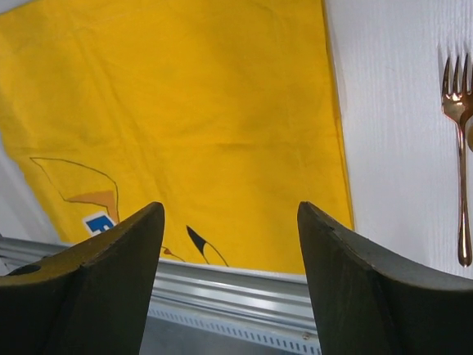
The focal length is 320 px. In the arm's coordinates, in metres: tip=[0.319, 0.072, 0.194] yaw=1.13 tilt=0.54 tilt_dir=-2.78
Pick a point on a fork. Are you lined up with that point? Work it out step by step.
Fork: at (459, 101)
Where the gripper would land: (309, 97)
Error right in the image ~ 0.117 m
Error up in the image ~ 0.013 m
Image right, in the arm's axes = (cos(yaw), sin(yaw)) = (cos(1.13), sin(1.13)) = (0.427, 0.904)
Image up, in the arm's axes = (-sin(yaw), cos(yaw)) = (-0.904, 0.427)
Move = error right * image right + error up * image up = 0.117 * (0.427, 0.904) + 0.013 * (-0.904, 0.427) = (0.038, 0.111) m
New position = tip + move = (0.319, 0.072) + (0.038, 0.111) = (0.357, 0.183) m
Length of the move = sqrt(0.038**2 + 0.111**2) = 0.117 m
Lined up (within 0.02 m)? 0.117 >= 0.02, so no
